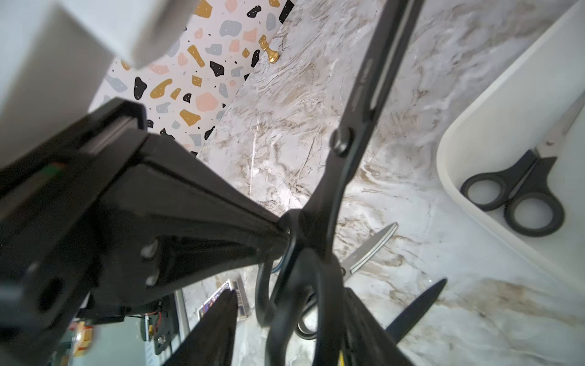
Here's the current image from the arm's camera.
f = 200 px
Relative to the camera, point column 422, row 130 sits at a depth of 0.249 metres.
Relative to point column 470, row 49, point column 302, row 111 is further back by 0.145 metres.
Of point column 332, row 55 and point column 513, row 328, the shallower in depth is point column 513, row 328.
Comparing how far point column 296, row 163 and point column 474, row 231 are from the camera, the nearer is point column 474, row 231.
